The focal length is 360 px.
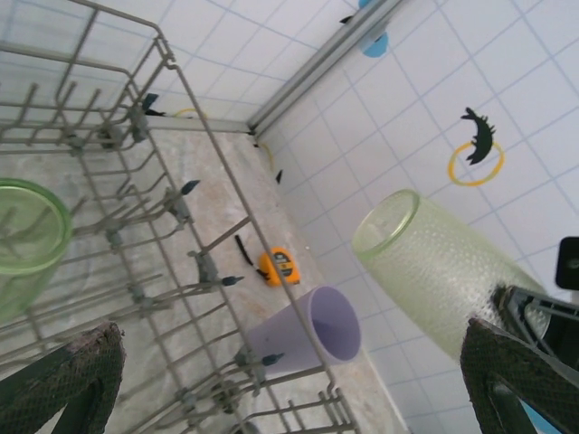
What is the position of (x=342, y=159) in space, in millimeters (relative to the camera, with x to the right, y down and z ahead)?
(101, -110, 663)

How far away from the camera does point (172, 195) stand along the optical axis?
373 mm

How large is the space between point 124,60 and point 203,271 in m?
0.285

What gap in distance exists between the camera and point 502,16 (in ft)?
1.602

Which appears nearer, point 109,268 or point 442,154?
point 109,268

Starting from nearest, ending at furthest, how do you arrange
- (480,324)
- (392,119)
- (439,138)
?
(480,324) → (439,138) → (392,119)

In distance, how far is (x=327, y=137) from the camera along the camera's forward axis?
2.207 feet

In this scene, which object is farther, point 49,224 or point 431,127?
point 431,127

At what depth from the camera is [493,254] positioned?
0.222 m

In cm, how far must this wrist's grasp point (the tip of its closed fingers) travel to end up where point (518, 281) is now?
18.4

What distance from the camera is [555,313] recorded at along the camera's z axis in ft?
0.678

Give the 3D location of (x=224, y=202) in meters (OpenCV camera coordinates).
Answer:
(-0.098, -0.026, 0.547)

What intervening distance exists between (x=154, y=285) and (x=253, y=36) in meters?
0.370

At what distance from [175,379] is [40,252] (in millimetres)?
204

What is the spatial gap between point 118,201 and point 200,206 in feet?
0.385

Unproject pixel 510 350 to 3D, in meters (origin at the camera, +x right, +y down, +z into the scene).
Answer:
(0.048, 0.028, 0.076)

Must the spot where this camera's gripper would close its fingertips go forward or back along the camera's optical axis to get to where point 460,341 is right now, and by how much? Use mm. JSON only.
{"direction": "forward", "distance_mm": 122}

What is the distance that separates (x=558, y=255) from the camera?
0.270 m

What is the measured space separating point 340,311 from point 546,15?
1.542ft

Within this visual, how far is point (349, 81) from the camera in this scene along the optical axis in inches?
24.78

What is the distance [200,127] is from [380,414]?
55.7 centimetres

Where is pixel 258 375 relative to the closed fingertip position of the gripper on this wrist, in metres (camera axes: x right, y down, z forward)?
(-0.031, 0.120, 0.248)

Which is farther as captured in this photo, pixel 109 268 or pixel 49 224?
pixel 109 268

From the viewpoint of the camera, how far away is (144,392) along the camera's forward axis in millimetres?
341

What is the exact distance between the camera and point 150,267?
40.9cm

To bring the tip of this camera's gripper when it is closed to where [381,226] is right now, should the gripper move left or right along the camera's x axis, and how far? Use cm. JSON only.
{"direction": "right", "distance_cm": 5.9}

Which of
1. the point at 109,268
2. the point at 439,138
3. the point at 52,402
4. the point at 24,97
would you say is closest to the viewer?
the point at 52,402
